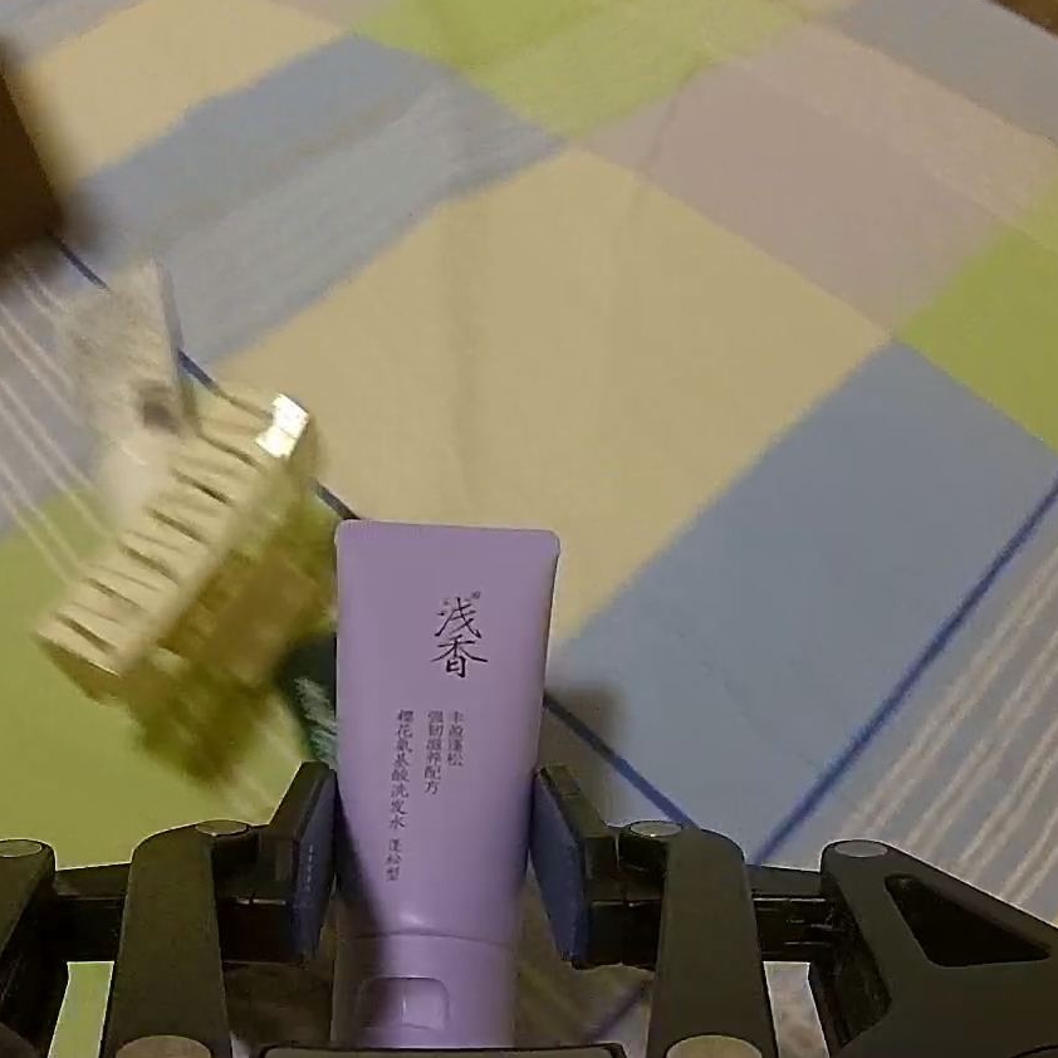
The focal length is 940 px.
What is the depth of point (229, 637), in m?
0.24
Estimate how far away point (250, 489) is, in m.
0.23
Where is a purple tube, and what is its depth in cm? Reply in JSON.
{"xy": [441, 700], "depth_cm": 13.3}
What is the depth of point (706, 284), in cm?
29.8
